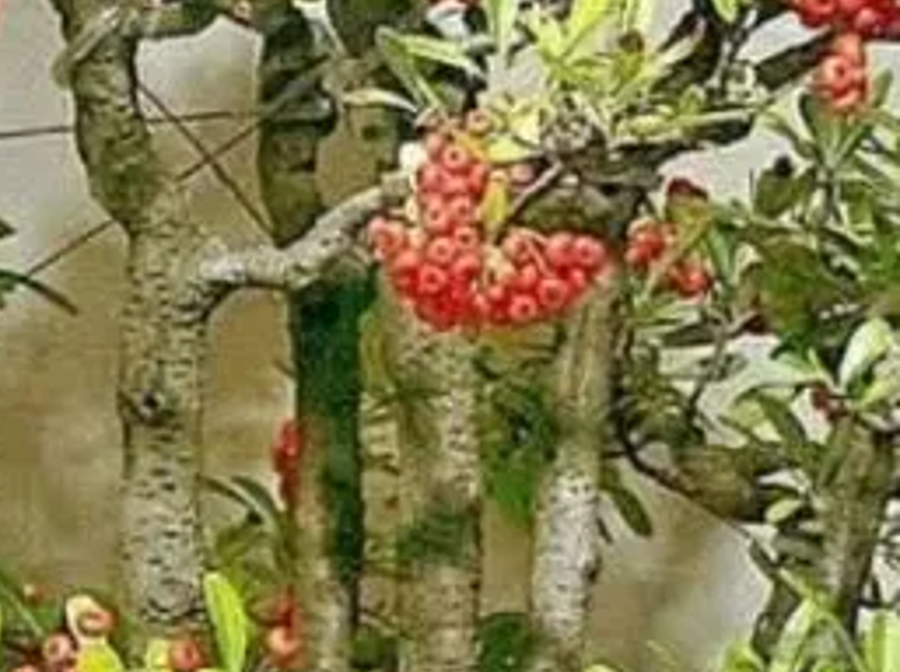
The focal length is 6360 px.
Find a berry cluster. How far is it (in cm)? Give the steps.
Position in the image: (478, 257)
Edges: (411, 211), (572, 306)
Size in pixels = √((572 - 411)² + (306 - 211)²) = 187 px
Actual size ≈ 3.0 cm
Depth = focal length × actual size / size in pixels = 6360 × 3.0 / 187 = 102.0 cm
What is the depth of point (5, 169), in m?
1.463
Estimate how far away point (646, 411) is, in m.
1.175
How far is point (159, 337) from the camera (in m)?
1.123
